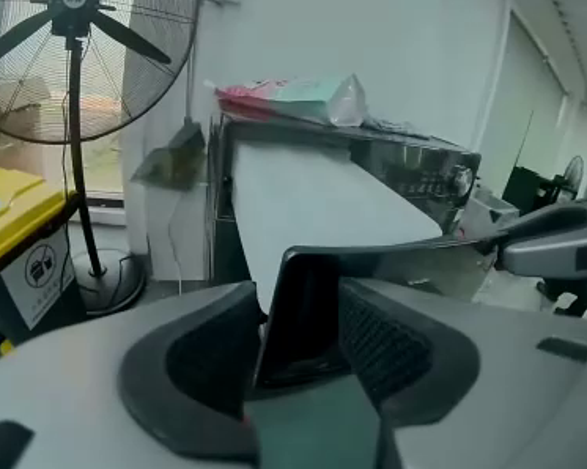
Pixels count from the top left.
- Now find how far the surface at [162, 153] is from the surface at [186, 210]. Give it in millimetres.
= 241
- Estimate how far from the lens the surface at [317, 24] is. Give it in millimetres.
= 752
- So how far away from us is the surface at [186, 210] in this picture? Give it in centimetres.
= 85.0
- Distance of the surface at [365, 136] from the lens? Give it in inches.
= 12.1
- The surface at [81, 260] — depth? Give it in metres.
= 0.911
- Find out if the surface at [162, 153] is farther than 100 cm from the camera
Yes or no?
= no
